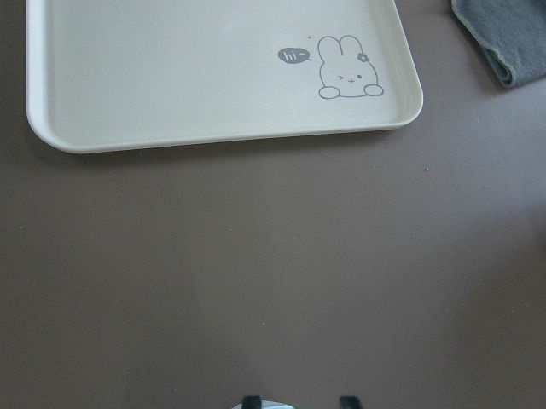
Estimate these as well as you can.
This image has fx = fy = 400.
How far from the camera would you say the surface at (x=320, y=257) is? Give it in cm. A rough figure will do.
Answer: The surface at (x=320, y=257) sits about 29 cm away.
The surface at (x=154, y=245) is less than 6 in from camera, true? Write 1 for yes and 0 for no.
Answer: 0
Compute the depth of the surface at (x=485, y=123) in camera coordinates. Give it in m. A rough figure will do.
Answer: 0.36 m from the camera.
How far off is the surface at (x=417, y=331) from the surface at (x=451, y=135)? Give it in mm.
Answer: About 174 mm.
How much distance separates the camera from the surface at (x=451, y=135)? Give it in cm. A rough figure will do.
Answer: That's 35 cm.
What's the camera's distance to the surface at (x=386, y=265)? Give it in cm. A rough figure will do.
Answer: 30 cm.
